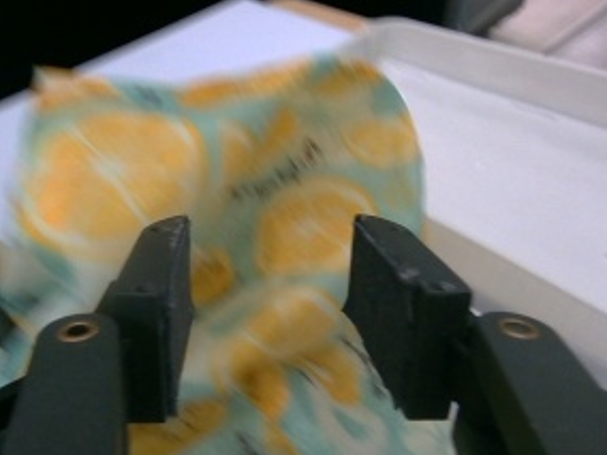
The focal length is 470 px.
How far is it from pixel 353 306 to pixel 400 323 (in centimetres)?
2.2

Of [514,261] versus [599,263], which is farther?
[599,263]

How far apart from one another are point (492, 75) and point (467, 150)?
3.70 inches

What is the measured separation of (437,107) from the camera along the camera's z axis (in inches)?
16.38

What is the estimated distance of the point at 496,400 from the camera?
6.4cm

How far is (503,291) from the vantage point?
26.6 cm

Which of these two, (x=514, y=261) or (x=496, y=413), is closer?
(x=496, y=413)

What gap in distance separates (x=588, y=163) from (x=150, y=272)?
1.183 ft

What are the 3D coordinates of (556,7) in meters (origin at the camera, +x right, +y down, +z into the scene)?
(1.000, -0.879, 2.010)

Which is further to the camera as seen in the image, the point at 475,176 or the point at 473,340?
the point at 475,176

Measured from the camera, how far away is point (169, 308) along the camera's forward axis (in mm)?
72

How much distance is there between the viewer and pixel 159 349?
0.07m

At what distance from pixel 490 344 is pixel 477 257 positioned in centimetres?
20.7

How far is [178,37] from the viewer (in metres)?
0.57

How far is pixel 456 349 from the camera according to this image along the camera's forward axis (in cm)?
7.7

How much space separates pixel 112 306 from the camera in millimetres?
69

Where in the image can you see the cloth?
(285, 216)

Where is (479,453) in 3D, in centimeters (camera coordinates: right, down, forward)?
(2.5, 3.2, 6.9)
